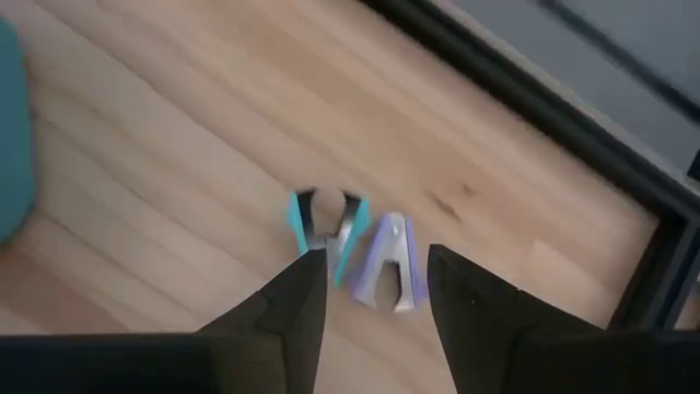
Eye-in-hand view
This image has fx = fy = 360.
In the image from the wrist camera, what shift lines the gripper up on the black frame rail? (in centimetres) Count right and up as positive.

(+18.7, -7.3)

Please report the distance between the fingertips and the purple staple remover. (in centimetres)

10.4

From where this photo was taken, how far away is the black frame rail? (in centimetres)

22.2

